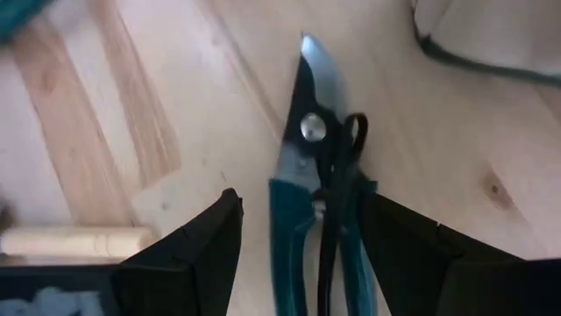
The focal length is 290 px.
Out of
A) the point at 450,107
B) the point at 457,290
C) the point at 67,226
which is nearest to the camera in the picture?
the point at 457,290

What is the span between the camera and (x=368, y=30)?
0.448 feet

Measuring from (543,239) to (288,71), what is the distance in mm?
132

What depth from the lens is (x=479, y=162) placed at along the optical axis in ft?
0.401

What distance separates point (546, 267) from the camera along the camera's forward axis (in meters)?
0.039

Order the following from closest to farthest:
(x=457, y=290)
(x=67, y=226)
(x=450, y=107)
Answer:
(x=457, y=290), (x=450, y=107), (x=67, y=226)

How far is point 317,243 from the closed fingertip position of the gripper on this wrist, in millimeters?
36

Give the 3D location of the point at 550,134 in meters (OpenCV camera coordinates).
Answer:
(0.112, -0.009, 0.117)

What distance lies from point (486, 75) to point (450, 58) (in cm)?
1.7

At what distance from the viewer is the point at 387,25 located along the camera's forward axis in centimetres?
13.5

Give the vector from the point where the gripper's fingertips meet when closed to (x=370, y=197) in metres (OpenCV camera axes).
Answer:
(0.020, -0.005, -0.014)

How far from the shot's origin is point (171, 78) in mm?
160

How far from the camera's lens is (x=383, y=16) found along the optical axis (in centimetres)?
13.5

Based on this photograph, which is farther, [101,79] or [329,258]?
[101,79]

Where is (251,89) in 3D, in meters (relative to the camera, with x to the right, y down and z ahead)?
(-0.015, -0.035, 0.149)

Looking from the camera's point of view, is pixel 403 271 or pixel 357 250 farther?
pixel 357 250

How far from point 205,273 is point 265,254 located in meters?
0.079

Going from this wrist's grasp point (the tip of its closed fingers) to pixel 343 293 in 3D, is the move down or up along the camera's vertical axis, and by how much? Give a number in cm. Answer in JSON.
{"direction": "down", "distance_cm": 4.5}

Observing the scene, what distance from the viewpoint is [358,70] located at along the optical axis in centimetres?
13.7

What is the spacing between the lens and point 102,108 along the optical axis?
17.0 cm

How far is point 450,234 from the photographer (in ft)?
0.221

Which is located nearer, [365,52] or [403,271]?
[403,271]

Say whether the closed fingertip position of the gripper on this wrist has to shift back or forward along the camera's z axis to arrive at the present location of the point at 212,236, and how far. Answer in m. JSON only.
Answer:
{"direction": "back", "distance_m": 0.038}

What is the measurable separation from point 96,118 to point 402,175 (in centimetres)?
17.4

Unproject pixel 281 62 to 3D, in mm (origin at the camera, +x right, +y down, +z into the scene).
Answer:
(1, -47, 146)

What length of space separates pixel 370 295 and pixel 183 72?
5.79 inches

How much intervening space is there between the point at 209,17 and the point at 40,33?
0.120 meters
